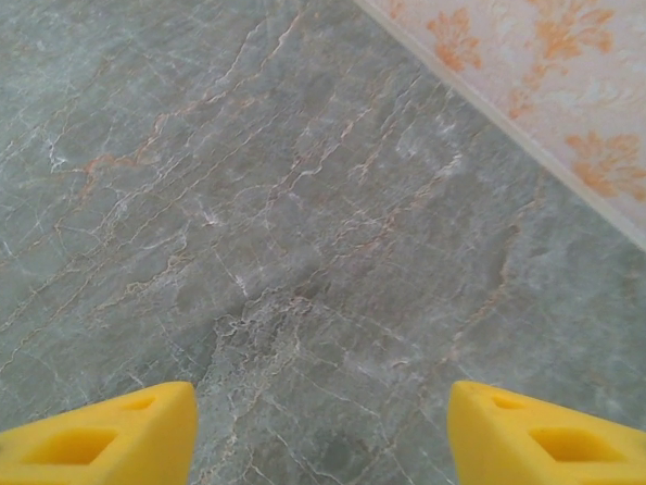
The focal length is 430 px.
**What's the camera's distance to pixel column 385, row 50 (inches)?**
Looks like 11.1 in.

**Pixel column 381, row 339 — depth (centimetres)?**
About 19.5 cm from the camera.

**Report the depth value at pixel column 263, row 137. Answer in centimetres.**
24.9 cm or so.

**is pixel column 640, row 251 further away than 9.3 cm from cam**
Yes.

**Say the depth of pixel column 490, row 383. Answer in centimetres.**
Roughly 18.6 cm.

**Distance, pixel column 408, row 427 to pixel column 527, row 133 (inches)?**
It's about 8.9 in.

